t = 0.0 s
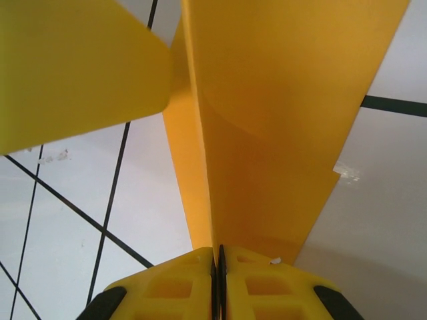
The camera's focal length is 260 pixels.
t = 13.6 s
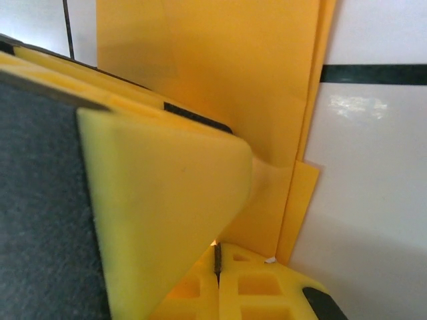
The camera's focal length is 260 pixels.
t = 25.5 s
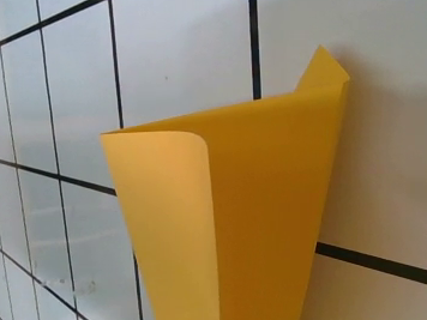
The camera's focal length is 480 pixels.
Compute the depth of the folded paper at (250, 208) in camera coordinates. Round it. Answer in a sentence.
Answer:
It's about 12 cm away.
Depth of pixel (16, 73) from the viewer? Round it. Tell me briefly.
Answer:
Somewhere near 36 cm.
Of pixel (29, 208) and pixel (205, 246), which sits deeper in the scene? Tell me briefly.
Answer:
Farther: pixel (29, 208)
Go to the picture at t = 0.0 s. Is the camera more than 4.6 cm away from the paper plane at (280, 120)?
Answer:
yes
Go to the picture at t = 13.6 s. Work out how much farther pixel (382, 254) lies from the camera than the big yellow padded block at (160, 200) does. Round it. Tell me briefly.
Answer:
Around 2 cm, I think.
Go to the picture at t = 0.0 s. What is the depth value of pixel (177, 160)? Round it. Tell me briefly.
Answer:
Around 13 cm.
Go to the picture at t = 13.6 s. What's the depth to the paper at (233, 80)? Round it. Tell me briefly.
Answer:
About 7 cm.
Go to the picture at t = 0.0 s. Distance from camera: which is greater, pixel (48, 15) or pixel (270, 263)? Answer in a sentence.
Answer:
Pixel (270, 263), it's more distant.
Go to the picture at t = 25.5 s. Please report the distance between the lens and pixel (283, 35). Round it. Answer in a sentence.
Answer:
Its depth is about 15 cm.
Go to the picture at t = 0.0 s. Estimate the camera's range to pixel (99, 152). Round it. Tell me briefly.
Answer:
17 cm from the camera.
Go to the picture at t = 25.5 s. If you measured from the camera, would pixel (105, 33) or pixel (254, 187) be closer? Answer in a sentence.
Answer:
The closer one is pixel (254, 187).
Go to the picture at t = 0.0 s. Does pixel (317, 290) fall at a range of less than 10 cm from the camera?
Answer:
yes
